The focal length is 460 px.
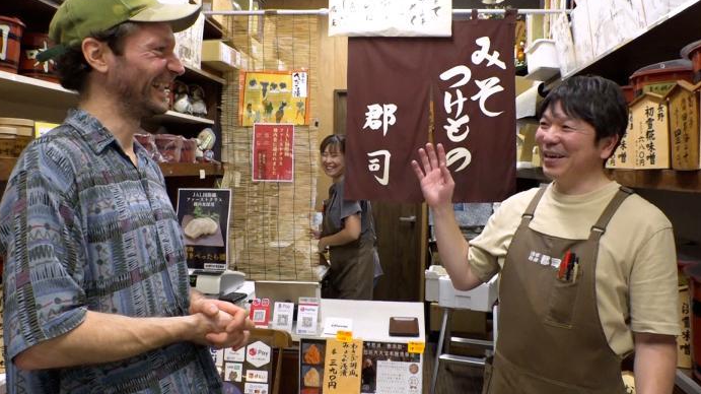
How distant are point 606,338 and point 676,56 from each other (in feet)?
4.02

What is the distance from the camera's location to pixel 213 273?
87.8 inches

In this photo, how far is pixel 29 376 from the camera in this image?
949 millimetres

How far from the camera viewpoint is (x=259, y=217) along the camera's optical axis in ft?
8.23

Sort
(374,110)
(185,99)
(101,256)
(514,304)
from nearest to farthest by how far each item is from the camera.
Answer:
(101,256) → (514,304) → (374,110) → (185,99)

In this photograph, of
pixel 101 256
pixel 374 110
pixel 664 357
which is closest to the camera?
pixel 101 256

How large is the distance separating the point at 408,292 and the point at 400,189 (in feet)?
11.8

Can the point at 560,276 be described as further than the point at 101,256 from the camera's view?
Yes

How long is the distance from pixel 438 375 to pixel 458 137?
2.60m

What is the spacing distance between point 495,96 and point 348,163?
72cm

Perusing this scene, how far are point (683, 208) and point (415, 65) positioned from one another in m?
1.47

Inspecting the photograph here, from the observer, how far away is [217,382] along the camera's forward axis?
1187 millimetres

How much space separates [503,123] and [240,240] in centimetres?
149

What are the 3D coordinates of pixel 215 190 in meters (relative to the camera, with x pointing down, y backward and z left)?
(-0.03, -2.24, 0.66)

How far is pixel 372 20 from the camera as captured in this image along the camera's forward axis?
6.78ft

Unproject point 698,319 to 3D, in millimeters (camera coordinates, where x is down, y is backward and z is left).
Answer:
(371, -1402, -1058)

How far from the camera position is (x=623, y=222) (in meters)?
1.35

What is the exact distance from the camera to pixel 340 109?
5.39 metres

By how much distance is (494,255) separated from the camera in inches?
64.3

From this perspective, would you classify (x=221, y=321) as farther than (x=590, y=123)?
No

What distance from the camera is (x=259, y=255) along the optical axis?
2509 millimetres

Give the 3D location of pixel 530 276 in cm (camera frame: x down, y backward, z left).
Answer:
(26, -149, -58)

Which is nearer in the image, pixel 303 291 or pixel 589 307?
pixel 589 307
